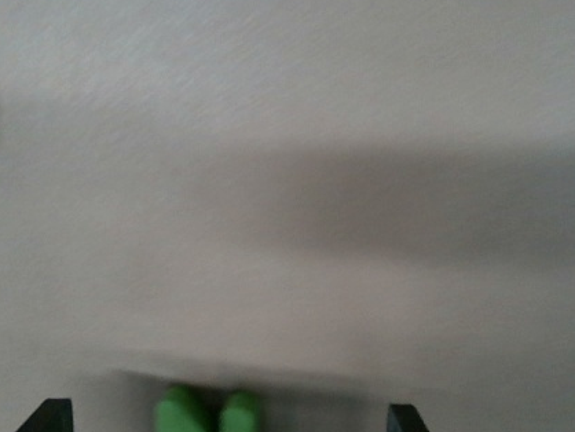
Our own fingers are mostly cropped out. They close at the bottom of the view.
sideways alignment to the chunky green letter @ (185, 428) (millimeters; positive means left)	14
